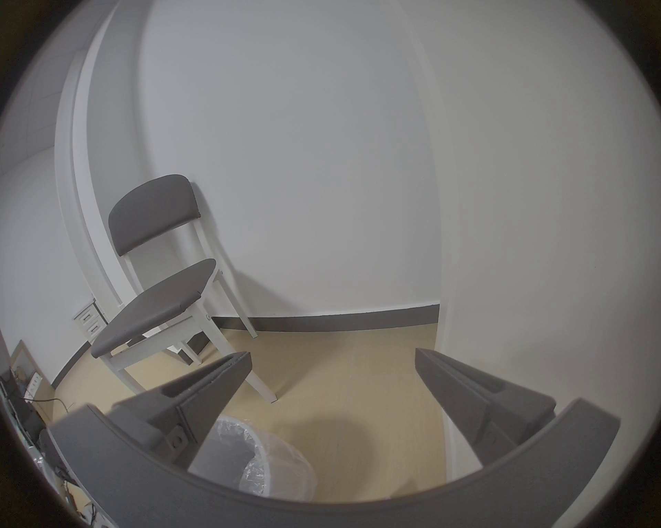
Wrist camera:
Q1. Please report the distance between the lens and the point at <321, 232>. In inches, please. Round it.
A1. 21 in.

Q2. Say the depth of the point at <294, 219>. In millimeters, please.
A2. 530 mm.

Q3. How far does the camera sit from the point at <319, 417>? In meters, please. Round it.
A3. 0.41 m.

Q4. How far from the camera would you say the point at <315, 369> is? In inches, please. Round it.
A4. 22 in.

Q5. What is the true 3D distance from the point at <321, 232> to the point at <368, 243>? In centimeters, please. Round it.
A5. 14 cm.

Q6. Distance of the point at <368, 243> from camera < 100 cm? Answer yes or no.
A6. Yes.

